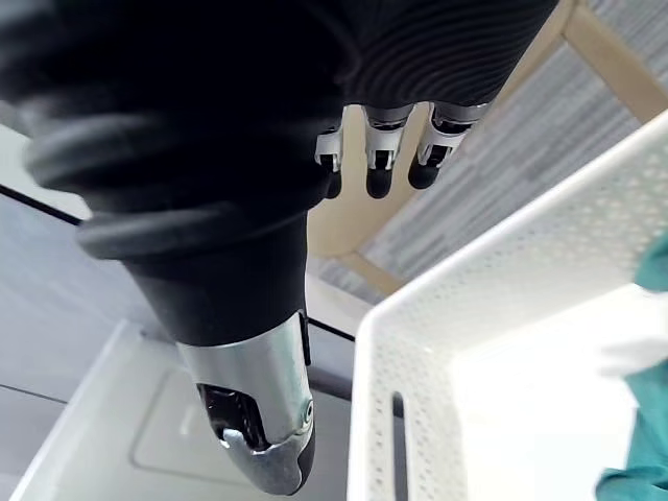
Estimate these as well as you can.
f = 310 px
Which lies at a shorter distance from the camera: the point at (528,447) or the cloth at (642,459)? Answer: cloth at (642,459)
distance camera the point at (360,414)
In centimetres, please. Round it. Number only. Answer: 27
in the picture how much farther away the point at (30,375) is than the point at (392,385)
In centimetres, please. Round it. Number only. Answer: 33
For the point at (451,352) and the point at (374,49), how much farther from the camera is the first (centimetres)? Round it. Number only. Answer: 27
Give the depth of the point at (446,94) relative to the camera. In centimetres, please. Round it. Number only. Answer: 9
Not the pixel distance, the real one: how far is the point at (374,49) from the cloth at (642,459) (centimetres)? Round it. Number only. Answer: 32
